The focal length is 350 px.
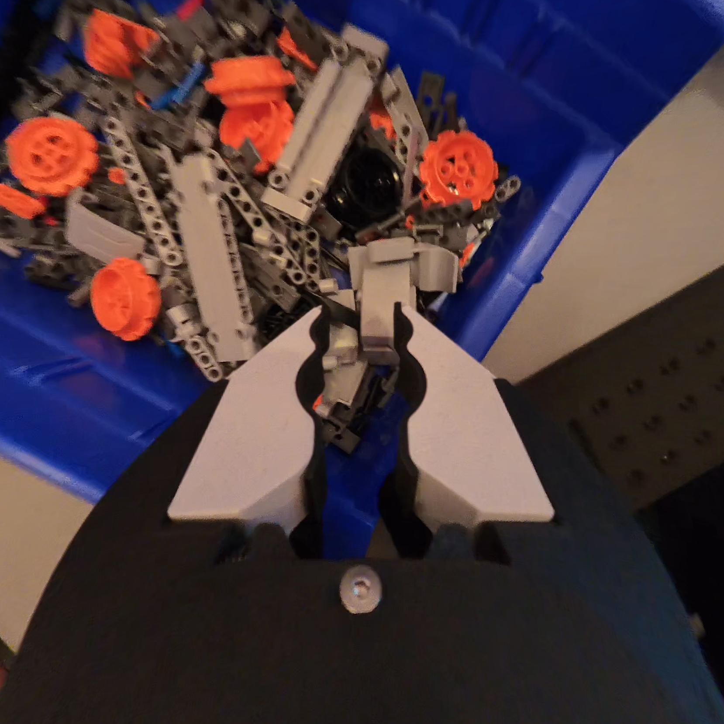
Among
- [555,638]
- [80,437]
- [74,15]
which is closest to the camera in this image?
[555,638]

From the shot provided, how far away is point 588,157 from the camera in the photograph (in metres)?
0.14

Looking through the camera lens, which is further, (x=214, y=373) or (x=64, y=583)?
(x=214, y=373)

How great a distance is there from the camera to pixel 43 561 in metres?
0.23

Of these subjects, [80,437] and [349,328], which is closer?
[80,437]

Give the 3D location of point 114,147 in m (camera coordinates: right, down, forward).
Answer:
(-0.113, -0.098, 0.156)

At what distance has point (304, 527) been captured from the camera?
0.14 m

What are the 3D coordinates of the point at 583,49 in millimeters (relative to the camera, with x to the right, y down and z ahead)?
(76, -107, 115)

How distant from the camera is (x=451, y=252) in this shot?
6.43 inches

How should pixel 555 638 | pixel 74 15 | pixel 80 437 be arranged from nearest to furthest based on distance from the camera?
1. pixel 555 638
2. pixel 80 437
3. pixel 74 15

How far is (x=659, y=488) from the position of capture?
204 mm

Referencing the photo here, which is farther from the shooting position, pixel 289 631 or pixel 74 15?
pixel 74 15

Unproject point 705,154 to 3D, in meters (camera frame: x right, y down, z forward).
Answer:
(0.193, -0.117, 0.191)

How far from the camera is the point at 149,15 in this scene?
0.17 metres

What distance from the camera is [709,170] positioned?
193 mm

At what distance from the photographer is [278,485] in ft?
0.22

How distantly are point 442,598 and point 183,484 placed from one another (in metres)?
0.05

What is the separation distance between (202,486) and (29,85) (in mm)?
235

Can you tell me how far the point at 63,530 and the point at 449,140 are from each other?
1.031 feet

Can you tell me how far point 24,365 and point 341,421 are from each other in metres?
0.14

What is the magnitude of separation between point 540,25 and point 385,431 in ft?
0.56

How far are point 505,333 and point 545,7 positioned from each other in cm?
14.1

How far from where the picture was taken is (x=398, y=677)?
0.04 metres
